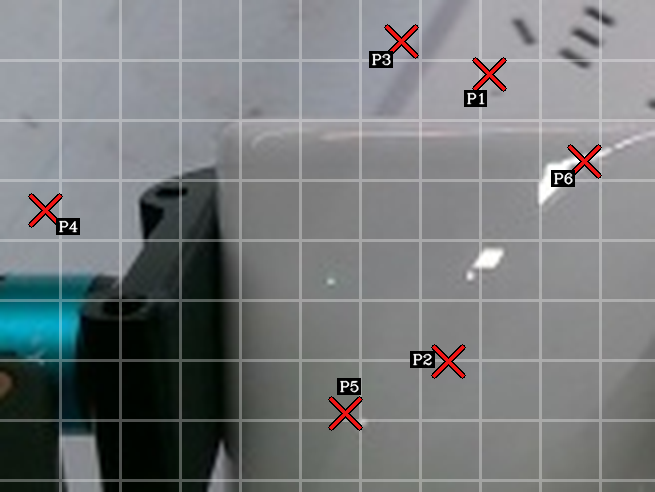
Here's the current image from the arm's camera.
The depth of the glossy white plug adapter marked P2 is 74 mm.
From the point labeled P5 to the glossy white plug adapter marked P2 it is 10 mm.
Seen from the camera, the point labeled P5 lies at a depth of 75 mm.
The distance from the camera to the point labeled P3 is 245 mm.
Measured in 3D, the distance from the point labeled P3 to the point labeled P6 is 180 mm.
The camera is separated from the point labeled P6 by 73 mm.
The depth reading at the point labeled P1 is 213 mm.
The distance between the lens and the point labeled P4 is 247 mm.
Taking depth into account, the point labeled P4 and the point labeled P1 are 128 mm apart.
